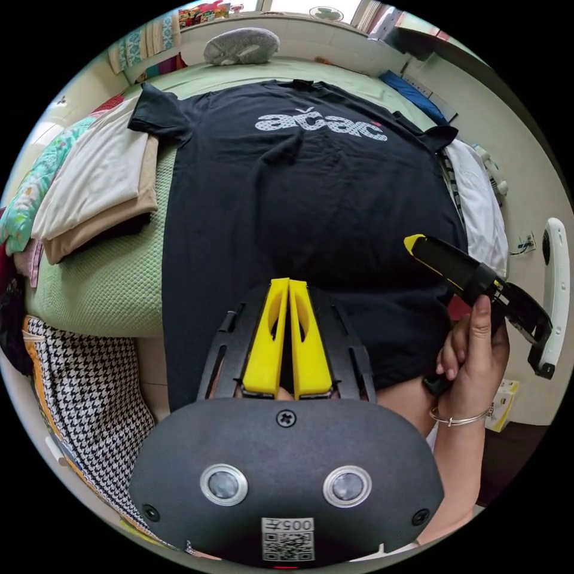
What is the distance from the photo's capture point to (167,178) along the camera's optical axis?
0.210 m

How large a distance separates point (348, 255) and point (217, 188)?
215 millimetres

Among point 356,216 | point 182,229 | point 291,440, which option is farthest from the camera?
point 356,216

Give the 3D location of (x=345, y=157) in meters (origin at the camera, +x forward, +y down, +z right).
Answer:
(0.249, -0.253, 0.107)

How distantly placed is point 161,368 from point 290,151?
0.946 meters

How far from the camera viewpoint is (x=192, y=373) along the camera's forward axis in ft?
0.489

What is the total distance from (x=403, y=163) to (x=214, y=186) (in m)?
0.401

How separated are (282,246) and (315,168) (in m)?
0.164

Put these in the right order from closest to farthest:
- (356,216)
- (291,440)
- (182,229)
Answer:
(291,440)
(182,229)
(356,216)

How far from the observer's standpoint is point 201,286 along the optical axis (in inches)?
7.09

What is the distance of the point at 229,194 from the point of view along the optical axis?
0.685 feet

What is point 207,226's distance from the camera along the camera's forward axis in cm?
19.8

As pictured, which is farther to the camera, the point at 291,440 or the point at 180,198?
the point at 180,198

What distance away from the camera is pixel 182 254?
18.4 centimetres

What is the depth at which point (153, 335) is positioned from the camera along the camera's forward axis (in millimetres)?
238

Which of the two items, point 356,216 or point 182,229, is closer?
point 182,229

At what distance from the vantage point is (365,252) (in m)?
0.224

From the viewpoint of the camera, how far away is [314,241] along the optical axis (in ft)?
0.707

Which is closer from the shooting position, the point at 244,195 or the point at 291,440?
the point at 291,440

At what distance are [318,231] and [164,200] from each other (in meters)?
0.255

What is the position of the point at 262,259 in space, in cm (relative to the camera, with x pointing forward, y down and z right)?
(20.4, -3.9, -3.4)

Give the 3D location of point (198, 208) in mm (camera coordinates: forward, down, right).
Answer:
(201, -117, -128)

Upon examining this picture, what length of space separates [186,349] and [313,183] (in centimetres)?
28.6
